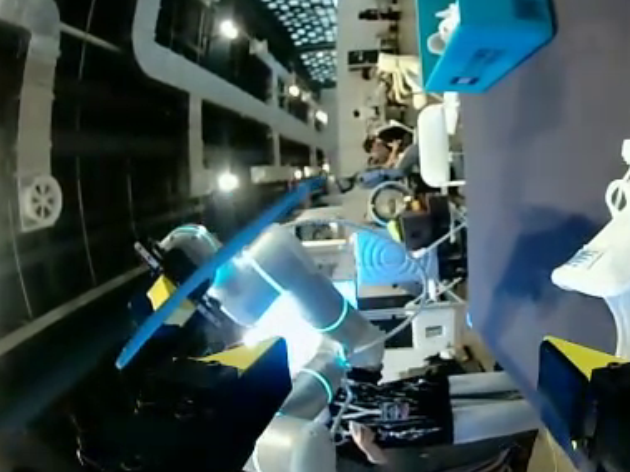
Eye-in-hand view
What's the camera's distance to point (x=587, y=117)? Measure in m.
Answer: 0.300
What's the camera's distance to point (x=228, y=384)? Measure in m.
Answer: 0.081
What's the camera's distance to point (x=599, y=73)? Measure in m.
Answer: 0.259
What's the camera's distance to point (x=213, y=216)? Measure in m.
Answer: 6.814
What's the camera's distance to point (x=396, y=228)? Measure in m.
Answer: 2.966
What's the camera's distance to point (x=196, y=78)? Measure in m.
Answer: 5.928
